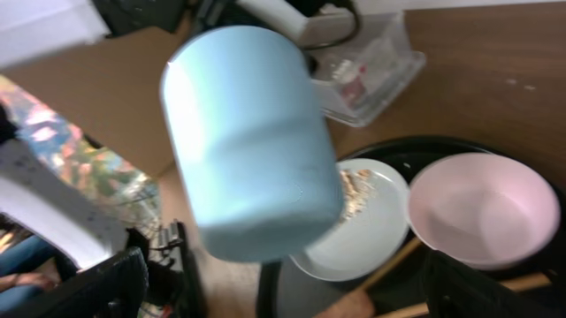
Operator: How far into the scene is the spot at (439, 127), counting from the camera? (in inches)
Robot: Roughly 16.6 in.
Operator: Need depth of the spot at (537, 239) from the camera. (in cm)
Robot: Roughly 24.3 cm.
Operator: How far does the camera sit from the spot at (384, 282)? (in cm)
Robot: Its depth is about 32.9 cm.
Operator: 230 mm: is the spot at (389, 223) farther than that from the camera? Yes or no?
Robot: yes
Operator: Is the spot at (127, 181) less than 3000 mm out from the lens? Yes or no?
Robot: yes
